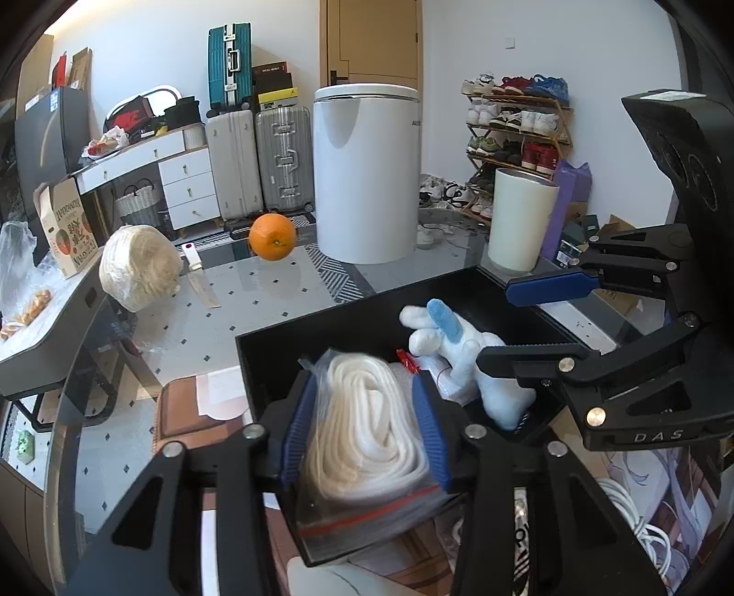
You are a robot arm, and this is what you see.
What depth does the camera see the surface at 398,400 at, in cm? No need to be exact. 13 cm
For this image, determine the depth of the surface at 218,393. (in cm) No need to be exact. 19 cm
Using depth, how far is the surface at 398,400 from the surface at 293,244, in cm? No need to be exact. 28 cm
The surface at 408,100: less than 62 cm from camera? Yes
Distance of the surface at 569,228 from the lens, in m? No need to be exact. 1.08 m
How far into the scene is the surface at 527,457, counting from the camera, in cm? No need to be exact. 7 cm
